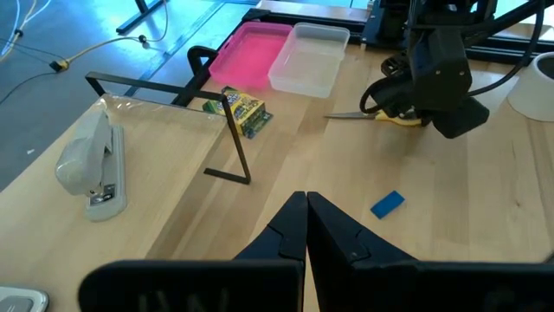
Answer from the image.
> Please say distance from gripper finger tip until the blue eraser. Report lengths in mm. Number only.
345
